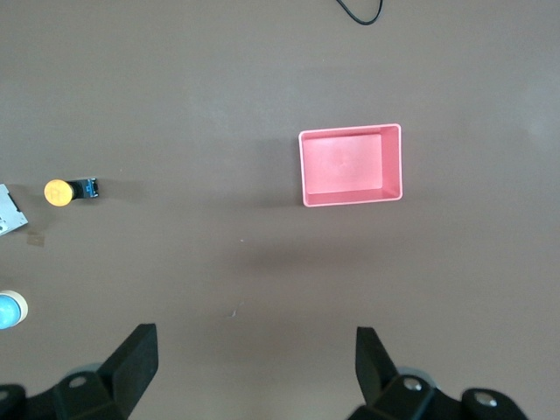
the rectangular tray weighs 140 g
Compared with pixel <115, 340>, is pixel <523, 48> farther from the camera?
=> no
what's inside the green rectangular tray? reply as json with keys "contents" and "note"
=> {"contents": "nothing", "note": "the tray is pink, not green, and it's empty"}
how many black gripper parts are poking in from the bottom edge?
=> there are two of them.
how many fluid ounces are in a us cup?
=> there are 8 us fluid ounces in a us cup.
From the camera, how far is the pink box at <349, 167> (cm)?
=> 55 cm
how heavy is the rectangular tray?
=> 140 g
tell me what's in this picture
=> an empty pink tray sits on a plain grey surface, with a few small objects at the left, a bit of dark cable at the top and two black gripper parts at the bottom.
